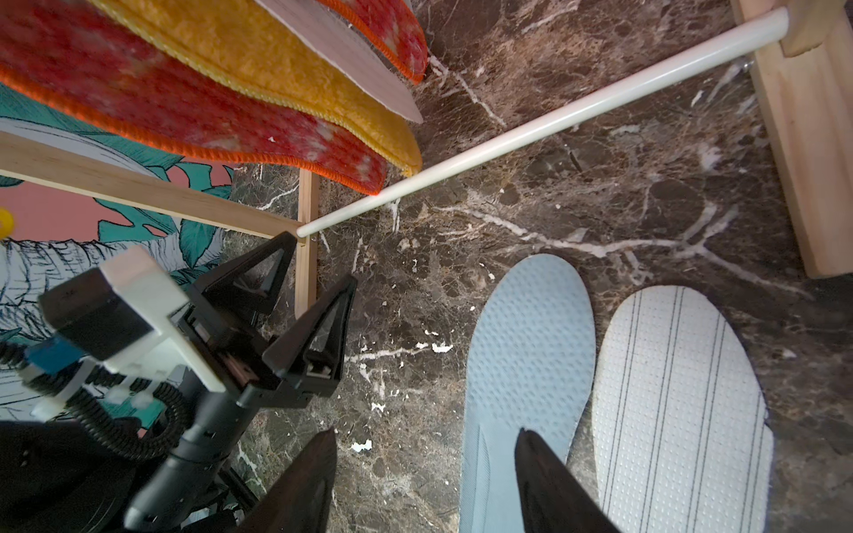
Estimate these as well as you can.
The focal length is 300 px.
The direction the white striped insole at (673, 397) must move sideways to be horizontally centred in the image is left.
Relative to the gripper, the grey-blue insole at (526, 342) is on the right.
